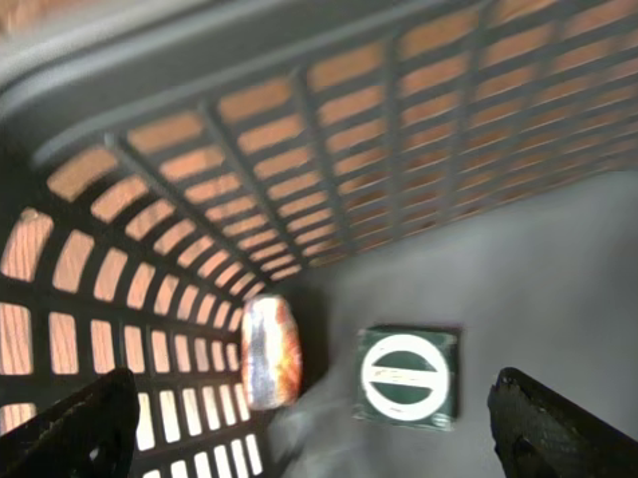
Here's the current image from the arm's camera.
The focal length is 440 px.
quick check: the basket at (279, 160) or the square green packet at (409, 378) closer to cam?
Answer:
basket
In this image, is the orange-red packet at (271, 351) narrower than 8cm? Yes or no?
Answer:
yes
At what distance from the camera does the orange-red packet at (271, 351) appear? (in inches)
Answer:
11.6
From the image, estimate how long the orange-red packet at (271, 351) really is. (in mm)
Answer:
75
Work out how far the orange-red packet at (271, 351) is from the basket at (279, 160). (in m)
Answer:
0.144
